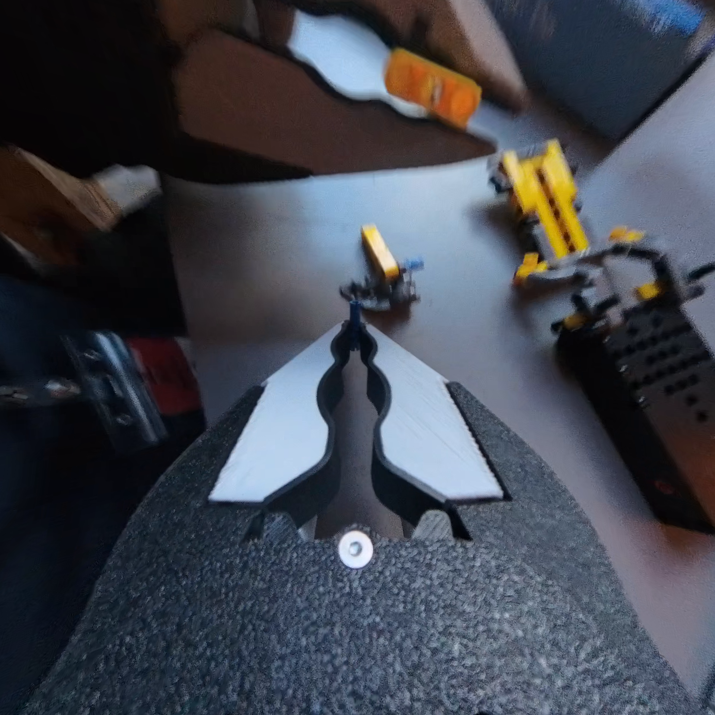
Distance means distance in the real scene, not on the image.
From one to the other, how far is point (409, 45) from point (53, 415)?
19.1 cm

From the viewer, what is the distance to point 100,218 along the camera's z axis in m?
0.86

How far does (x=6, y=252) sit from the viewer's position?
0.31 m

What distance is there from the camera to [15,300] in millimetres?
146

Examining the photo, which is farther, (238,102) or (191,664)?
(238,102)

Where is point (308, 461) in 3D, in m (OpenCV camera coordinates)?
(-0.012, 0.025, 0.071)

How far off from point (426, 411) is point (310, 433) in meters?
0.03

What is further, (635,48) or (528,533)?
(635,48)

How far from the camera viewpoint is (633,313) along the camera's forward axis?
0.16m

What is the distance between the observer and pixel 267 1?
0.10m

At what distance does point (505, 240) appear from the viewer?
19.3cm

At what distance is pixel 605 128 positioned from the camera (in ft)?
0.72

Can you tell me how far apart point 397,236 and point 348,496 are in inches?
5.95

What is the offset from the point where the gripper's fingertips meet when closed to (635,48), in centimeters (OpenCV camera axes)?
(17.1, -17.5, 3.1)

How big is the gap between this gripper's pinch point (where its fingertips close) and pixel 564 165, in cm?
17.0

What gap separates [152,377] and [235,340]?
5.7 centimetres

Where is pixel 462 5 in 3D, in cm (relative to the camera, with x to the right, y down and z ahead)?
(2.7, -9.0, 7.7)

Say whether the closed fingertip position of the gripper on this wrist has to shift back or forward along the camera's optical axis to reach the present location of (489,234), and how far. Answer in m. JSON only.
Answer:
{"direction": "forward", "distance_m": 0.041}

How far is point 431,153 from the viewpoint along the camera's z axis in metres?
0.10

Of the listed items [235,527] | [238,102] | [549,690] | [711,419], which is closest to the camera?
[549,690]

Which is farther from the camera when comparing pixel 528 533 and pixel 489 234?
pixel 489 234

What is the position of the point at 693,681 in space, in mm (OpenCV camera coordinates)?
(149, 144, 133)

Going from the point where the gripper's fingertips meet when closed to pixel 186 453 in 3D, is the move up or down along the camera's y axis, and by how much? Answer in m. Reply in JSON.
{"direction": "down", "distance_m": 0.038}

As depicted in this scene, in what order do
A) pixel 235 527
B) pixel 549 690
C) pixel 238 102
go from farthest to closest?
pixel 238 102
pixel 235 527
pixel 549 690

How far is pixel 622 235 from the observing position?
18.2 cm

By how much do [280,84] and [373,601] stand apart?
12.4 centimetres

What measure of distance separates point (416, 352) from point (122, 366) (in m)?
0.16
